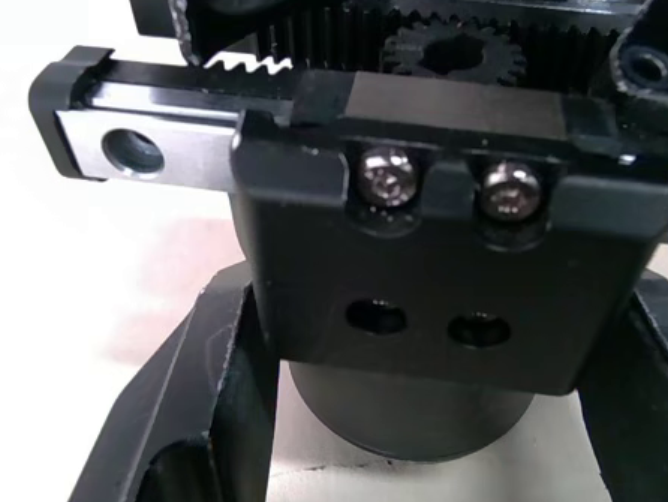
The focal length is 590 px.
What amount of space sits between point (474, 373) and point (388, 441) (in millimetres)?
28

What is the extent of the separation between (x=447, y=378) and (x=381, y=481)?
3.3 cm

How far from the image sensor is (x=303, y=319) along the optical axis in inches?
2.51

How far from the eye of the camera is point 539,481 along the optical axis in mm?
90

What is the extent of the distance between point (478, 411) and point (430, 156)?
0.043 meters

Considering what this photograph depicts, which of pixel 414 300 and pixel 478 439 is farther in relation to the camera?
pixel 478 439

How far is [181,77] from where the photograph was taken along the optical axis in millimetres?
61

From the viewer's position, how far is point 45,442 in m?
0.095

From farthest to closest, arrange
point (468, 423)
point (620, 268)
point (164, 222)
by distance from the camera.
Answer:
point (164, 222) → point (468, 423) → point (620, 268)

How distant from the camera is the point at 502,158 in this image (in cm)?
5.2

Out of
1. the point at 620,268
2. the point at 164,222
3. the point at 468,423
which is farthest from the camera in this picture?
the point at 164,222

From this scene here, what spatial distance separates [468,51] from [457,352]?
34 millimetres

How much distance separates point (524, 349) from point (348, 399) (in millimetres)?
30

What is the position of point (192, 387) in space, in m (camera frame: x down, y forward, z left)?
(0.014, 0.063, 0.015)

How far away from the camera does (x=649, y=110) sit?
55mm

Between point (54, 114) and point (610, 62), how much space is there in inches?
2.19

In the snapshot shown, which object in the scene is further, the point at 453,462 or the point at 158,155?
the point at 453,462

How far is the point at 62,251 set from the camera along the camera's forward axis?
0.393 ft

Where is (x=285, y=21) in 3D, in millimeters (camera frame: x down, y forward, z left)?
(-27, 69, 6)

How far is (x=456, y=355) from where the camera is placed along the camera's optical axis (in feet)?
0.209

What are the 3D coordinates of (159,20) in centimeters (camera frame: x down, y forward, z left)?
(-2.4, 6.1, 1.8)

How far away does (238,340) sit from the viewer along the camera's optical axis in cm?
6.9

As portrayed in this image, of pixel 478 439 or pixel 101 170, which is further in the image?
pixel 478 439
